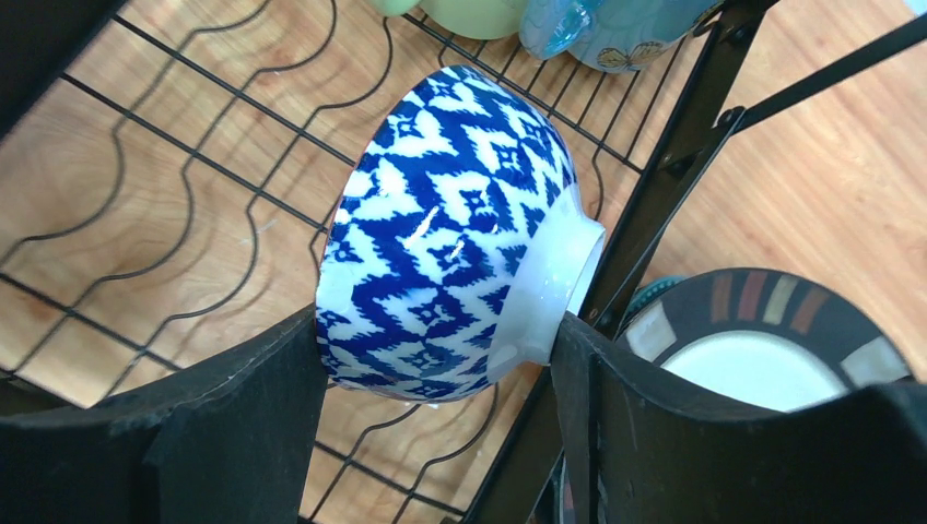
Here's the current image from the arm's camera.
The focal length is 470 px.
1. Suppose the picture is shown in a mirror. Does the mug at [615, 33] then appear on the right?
no
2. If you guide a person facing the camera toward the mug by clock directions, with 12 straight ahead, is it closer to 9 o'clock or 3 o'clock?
9 o'clock
